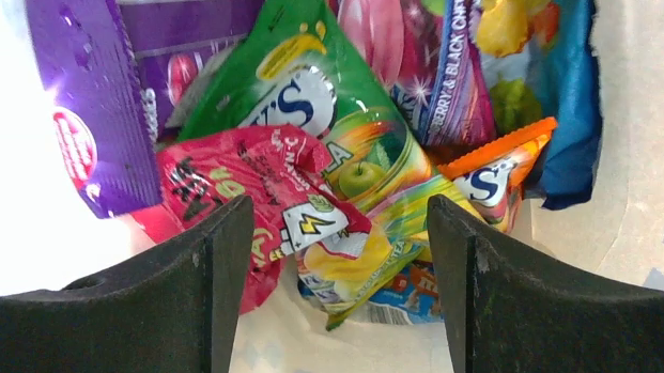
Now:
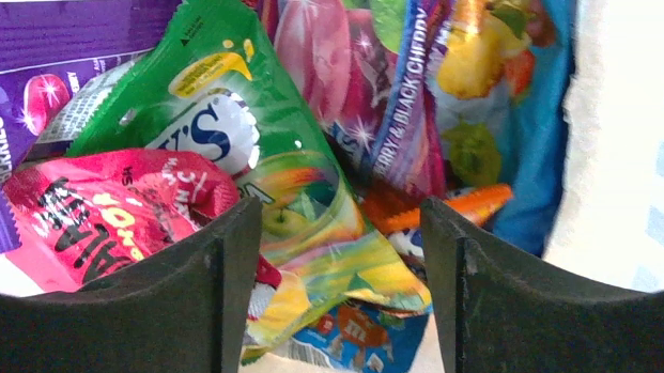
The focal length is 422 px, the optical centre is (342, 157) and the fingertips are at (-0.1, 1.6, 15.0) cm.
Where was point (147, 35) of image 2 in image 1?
[242, 26]
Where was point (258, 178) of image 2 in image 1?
[337, 137]
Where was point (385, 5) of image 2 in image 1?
out of view
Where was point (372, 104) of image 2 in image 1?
[425, 63]
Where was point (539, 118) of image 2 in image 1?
[570, 56]
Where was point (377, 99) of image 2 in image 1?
[430, 58]
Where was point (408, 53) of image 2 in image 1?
[452, 14]
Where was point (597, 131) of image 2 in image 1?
[624, 63]
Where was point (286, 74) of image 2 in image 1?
[352, 46]
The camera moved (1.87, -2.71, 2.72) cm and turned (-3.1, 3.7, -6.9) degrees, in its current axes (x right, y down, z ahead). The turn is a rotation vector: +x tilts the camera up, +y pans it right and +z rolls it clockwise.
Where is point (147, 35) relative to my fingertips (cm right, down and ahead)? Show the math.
Match in image 1: (242, 26)
Lens distortion: small
Corrected for the turn = (242, 26) rotated by (3.1, -3.7, 6.9) degrees = (229, -15)
Disparity in x = 229 - 147 = 82 px
Pixels from centre = 229 - 342 = -113 px
Depth = (focal length * move right - pixels from centre * move ahead) / disparity = (422 * 1.87 - (-113) * 2.72) / 82 = (789.14 - (-307.36)) / 82 = 1096.5 / 82 = 13.4 cm
Right of the camera = (x - centre x) * depth / focal length = (147 - 342) * 13.4 / 422 = -6.2 cm
Down from the camera = (y - centre y) * depth / focal length = (35 - 157) * 13.4 / 422 = -3.9 cm
From the fingertips = (right, down, depth) - fingertips = (-6.2, -3.9, 13.4) - (-0.1, 1.6, 15.0) = (-6.1, -5.5, -1.6) cm
Between the fingers? no
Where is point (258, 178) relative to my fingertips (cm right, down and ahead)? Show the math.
Match in image 1: (337, 137)
Lens distortion: small
Corrected for the turn = (337, 137) rotated by (3.1, -3.7, 6.9) degrees = (314, 112)
Disparity in y = 112 - 178 = -66 px
Pixels from centre = 112 - 157 = -45 px
Depth = (focal length * move down - pixels from centre * move ahead) / disparity = (422 * (-2.71) - (-45) * 2.72) / (-66) = (-1143.62 - (-122.4)) / (-66) = -1021.22 / (-66) = 15.5 cm
Right of the camera = (x - centre x) * depth / focal length = (258 - 342) * 15.5 / 422 = -3.1 cm
Down from the camera = (y - centre y) * depth / focal length = (178 - 157) * 15.5 / 422 = 0.8 cm
From the fingertips = (right, down, depth) - fingertips = (-3.1, 0.8, 15.5) - (-0.1, 1.6, 15.0) = (-3.0, -0.8, 0.5) cm
Between the fingers? maybe
